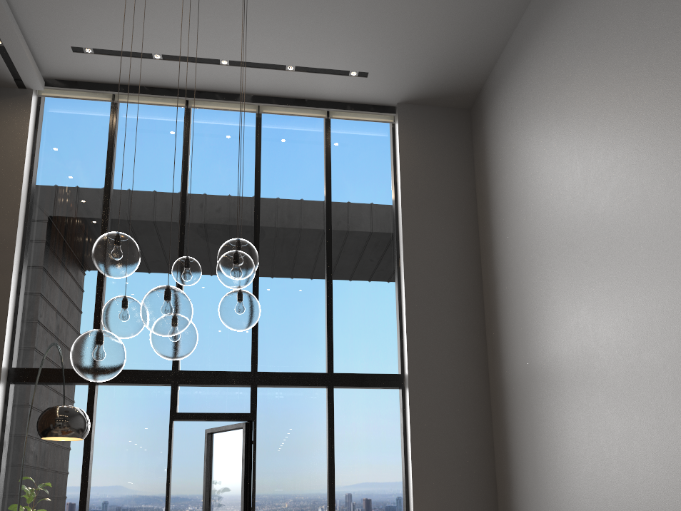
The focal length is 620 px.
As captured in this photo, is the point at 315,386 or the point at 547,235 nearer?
the point at 547,235

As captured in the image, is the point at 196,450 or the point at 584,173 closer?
the point at 584,173

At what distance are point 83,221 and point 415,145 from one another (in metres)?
4.06

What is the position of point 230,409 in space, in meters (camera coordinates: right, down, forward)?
(-1.21, 1.69, 6.74)

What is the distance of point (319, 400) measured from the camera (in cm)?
692

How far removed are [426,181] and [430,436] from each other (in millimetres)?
3111

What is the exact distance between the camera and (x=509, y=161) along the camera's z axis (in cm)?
698

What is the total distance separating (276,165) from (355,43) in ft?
5.46

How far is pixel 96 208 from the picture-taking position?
24.4 ft

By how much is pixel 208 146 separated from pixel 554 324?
4.64 meters

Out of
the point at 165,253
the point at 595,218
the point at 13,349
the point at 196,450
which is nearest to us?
the point at 595,218

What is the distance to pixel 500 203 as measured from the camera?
7.12 m

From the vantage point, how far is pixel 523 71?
681 centimetres

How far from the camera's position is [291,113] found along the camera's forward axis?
26.6ft

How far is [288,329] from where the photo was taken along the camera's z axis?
7191 millimetres

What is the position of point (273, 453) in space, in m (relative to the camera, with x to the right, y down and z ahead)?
(-0.74, 2.16, 6.62)

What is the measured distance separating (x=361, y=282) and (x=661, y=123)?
3.85 m

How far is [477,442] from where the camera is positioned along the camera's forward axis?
6.72m

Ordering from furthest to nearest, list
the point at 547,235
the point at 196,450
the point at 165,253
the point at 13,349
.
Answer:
the point at 196,450, the point at 165,253, the point at 13,349, the point at 547,235

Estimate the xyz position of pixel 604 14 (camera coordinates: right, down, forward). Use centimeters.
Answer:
(209, -187, 531)

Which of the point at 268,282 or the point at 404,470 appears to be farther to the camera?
the point at 268,282

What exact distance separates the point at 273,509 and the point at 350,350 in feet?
6.58

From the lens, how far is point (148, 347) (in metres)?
6.88
